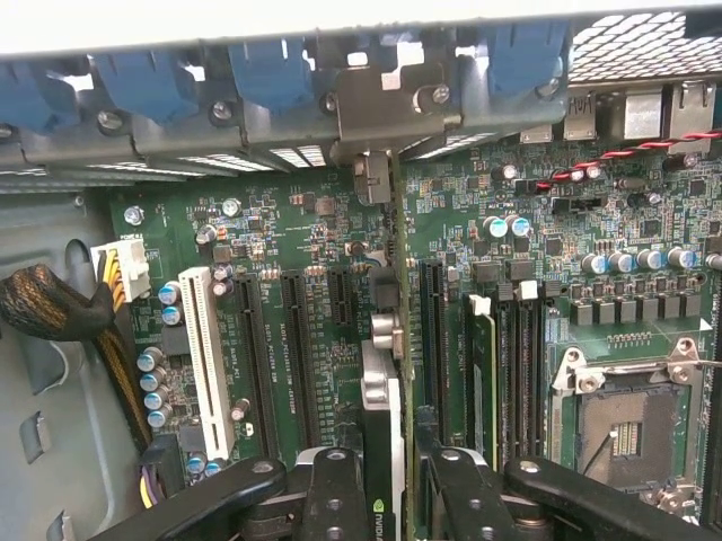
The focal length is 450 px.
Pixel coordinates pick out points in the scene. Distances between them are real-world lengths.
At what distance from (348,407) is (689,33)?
184mm

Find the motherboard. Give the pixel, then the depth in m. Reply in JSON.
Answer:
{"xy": [282, 225], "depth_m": 0.194}

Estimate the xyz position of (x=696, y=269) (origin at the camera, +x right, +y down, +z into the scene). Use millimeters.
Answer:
(159, -3, 207)

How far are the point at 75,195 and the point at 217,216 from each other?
55mm

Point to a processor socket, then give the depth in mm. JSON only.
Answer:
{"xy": [619, 418], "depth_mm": 218}

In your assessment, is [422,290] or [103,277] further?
[422,290]

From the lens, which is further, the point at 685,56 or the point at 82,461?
the point at 82,461

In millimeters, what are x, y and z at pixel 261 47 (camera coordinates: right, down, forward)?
(-15, -35, 67)

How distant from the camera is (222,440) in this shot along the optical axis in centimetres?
19.8

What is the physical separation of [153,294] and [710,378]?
270 millimetres

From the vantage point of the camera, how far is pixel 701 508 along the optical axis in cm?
23.1

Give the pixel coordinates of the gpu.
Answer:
(386, 388)

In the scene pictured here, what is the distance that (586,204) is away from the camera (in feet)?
0.621

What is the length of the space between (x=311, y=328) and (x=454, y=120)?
0.136 metres

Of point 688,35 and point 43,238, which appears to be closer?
point 688,35

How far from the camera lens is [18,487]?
137mm

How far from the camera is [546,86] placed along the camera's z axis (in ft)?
0.269

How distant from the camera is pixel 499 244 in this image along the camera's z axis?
7.88 inches

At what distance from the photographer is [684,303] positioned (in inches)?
8.07

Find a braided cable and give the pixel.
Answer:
(55, 310)

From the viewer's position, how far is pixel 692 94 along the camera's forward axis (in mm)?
164
